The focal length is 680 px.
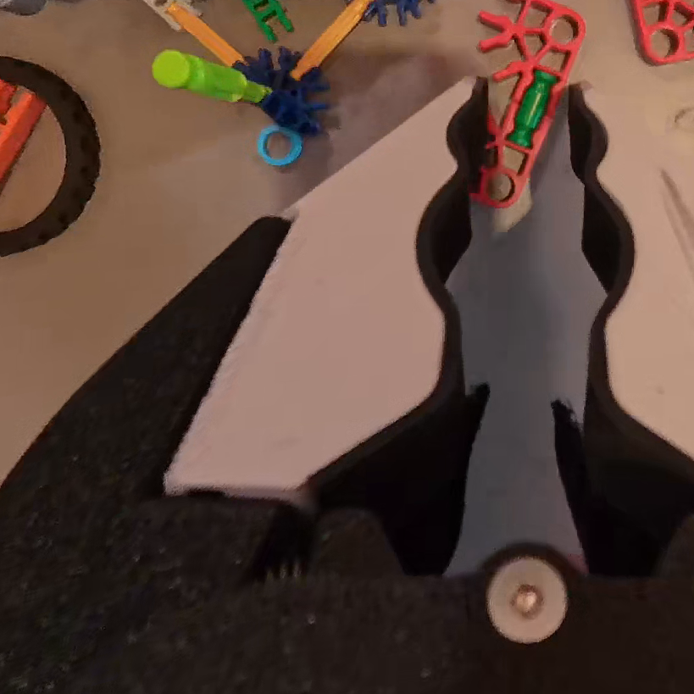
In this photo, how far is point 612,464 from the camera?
0.251 feet

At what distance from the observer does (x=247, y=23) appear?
15.5cm

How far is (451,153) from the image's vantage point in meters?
0.11

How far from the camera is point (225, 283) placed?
3.66 inches

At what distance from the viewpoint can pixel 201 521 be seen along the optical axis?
7.2 centimetres

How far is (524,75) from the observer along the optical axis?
5.48 inches

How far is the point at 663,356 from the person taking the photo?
72 mm

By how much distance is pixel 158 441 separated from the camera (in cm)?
7.9
